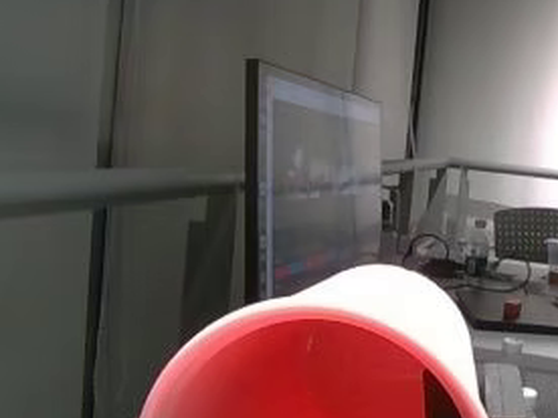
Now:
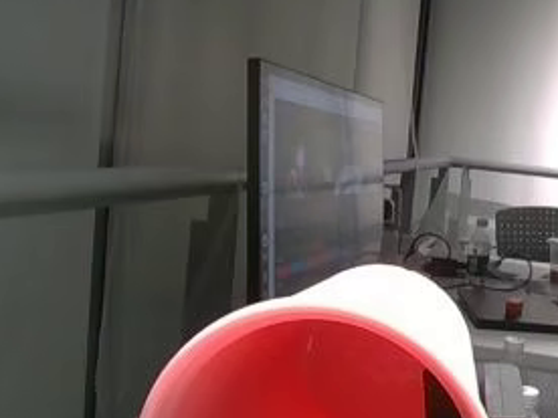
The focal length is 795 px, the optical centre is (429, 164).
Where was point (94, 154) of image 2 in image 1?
[91, 155]
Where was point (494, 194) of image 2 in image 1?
[492, 195]
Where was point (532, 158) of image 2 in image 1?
[531, 159]
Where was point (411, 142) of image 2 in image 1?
[409, 143]
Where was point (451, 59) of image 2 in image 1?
[450, 60]
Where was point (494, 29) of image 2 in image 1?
[492, 30]
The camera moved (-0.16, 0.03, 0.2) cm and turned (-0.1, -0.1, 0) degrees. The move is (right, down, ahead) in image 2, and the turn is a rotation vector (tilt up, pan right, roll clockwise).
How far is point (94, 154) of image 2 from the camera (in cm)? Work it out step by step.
Match in image 1: (91, 155)
Lens distortion: small
With the camera's turn undone = (91, 155) rotated by (0.1, 0.1, 0) degrees = (93, 154)
Parallax in x = 93 - 94 = -1 px, too small to triangulate
Estimated depth ~ 118.6 cm
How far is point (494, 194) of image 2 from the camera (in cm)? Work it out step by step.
Match in image 1: (492, 195)
Lens distortion: small
With the camera's turn undone = (492, 195) rotated by (0.1, 0.1, 0) degrees = (493, 194)
Parallax in x = 493 - 494 = -1 px, too small to triangulate
Estimated depth ~ 303.1 cm
